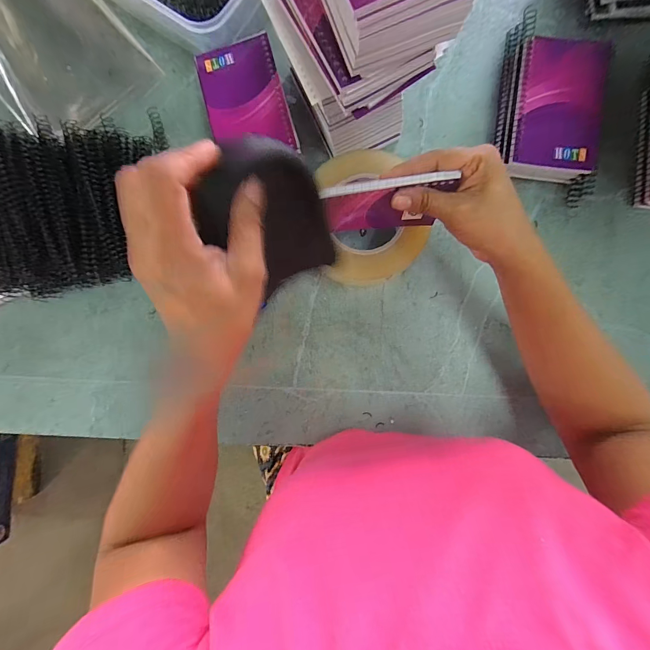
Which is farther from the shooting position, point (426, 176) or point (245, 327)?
point (426, 176)

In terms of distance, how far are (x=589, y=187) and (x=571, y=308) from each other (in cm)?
17.4

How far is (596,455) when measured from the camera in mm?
281

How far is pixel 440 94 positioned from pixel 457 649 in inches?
18.71

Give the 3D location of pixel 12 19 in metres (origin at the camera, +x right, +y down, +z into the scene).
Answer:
(-0.395, -0.387, 0.423)

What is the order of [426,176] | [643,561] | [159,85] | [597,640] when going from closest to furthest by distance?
1. [597,640]
2. [643,561]
3. [426,176]
4. [159,85]

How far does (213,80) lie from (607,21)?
1.456 feet

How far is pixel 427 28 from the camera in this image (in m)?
0.224

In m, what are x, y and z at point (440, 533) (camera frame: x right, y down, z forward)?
(0.067, 0.120, 0.189)

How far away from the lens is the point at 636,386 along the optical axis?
10.26 inches

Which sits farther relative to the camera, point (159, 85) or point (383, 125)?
point (159, 85)

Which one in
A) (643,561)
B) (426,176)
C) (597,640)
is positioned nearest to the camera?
(597,640)

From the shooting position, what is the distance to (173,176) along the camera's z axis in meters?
0.149

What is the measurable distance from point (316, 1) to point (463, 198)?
0.180 metres

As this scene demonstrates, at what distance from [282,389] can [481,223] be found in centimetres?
25.7

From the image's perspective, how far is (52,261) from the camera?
1.136ft

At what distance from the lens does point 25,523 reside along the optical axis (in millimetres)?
1263

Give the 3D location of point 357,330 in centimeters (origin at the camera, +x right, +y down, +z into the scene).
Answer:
(3.7, 0.6, 37.2)

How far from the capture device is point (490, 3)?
38.5 cm

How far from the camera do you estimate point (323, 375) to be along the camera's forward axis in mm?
373

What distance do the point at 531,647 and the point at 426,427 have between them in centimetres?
22.7

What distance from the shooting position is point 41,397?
0.394 meters

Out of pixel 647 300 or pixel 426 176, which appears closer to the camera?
pixel 426 176
